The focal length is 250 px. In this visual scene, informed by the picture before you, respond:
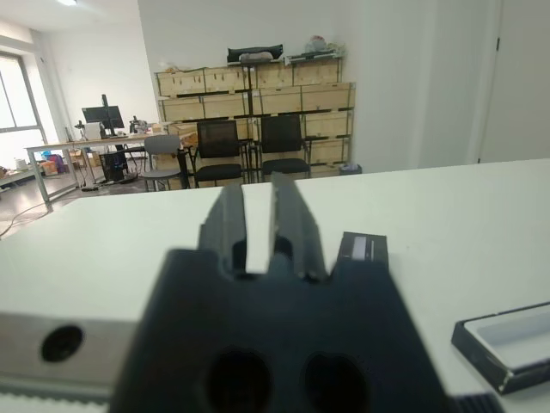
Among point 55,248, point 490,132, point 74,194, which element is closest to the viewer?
point 55,248

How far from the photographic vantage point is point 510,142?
1.929 metres

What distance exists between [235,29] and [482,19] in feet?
7.147

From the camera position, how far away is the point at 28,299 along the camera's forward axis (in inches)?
10.62

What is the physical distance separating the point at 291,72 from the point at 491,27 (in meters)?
1.666

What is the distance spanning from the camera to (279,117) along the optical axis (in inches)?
93.44

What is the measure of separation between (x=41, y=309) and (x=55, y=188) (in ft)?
11.522

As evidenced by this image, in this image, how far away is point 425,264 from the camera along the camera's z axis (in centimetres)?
29.8

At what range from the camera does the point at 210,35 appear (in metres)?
2.614

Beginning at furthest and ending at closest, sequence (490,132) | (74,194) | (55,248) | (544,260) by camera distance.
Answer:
(74,194) → (490,132) → (55,248) → (544,260)

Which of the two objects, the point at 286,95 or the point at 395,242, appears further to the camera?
the point at 286,95

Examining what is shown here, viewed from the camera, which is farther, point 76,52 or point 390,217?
point 76,52

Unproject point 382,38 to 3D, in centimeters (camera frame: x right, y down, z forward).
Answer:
(109.0, -150.5, 223.5)

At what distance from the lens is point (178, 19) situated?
2573 mm

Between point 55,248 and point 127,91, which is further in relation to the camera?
point 127,91

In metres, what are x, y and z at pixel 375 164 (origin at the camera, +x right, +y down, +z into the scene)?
(1.173, -0.440, 2.586)

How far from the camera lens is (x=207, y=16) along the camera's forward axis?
2.561m

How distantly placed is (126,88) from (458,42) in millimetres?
3795

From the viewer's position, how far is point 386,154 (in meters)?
2.529

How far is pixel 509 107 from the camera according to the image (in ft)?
6.253

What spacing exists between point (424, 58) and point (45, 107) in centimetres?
469.7

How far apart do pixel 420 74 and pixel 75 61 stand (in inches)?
164.50

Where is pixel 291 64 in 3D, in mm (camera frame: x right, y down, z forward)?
(314, -1414, 2507)
